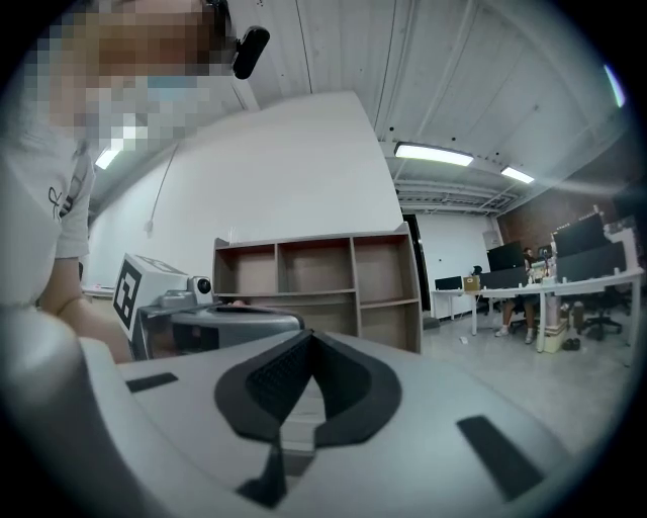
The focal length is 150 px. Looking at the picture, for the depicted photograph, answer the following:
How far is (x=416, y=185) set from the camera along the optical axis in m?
2.46

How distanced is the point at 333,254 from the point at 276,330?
2.122 ft

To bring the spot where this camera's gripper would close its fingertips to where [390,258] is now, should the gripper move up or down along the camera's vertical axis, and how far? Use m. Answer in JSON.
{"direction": "up", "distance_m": 0.052}

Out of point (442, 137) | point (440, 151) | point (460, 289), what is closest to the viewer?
point (440, 151)

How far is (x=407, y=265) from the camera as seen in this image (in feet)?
2.01

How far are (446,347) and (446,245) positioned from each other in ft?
8.18

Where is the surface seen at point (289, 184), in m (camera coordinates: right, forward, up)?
(-0.171, 0.844, 0.433)

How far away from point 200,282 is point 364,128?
1.32 m

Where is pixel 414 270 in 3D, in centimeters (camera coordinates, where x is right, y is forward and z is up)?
(39.1, 56.1, -5.0)

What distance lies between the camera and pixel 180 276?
0.15 meters

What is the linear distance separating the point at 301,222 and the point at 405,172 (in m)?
2.55

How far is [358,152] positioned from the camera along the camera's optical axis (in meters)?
0.86

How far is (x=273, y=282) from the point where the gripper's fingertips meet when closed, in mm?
655

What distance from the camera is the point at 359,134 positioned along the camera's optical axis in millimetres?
897

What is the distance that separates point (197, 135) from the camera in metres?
1.13

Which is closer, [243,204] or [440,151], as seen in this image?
[243,204]

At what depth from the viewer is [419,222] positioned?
3242 millimetres

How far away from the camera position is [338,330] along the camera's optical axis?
0.66 metres

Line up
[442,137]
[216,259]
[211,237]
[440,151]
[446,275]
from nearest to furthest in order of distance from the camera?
1. [216,259]
2. [211,237]
3. [440,151]
4. [442,137]
5. [446,275]

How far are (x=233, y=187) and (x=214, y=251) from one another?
0.51 metres

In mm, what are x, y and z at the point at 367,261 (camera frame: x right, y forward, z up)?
(234, 714, -16)

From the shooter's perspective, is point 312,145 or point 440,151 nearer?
point 312,145

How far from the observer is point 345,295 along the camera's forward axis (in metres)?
0.67

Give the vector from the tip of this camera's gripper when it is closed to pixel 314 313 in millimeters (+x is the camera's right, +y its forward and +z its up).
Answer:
(-10, 574, -199)

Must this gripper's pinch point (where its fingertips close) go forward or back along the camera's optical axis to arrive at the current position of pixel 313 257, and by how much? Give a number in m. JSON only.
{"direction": "forward", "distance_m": 0.634}

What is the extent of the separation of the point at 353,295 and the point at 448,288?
290.5 cm

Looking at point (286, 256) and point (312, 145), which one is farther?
point (312, 145)
